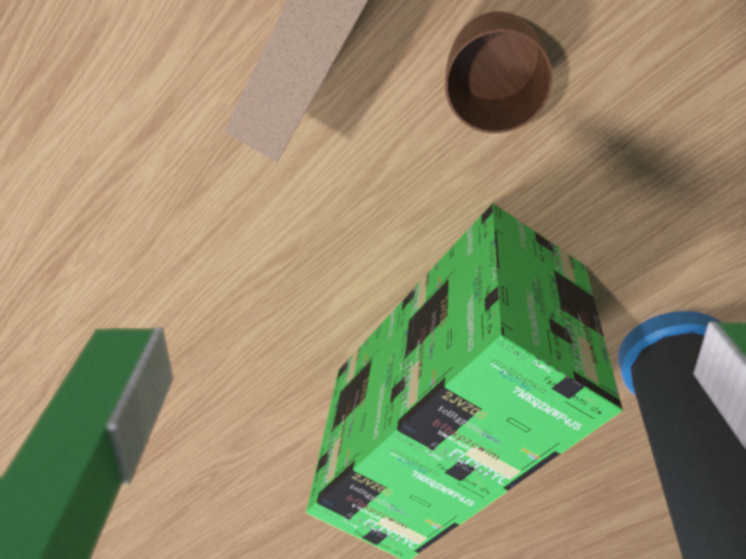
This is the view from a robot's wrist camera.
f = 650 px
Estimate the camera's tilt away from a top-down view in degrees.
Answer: 37
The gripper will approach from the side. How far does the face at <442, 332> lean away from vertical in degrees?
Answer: 0
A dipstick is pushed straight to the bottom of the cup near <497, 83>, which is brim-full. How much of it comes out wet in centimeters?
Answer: 5
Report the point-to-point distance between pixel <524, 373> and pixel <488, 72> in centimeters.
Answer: 19
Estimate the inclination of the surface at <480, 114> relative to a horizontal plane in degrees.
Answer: 88
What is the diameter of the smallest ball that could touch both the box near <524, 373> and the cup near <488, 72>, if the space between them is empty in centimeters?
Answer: 8
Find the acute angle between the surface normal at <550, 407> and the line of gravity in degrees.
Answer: 0
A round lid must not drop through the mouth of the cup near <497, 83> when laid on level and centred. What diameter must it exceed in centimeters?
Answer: 6
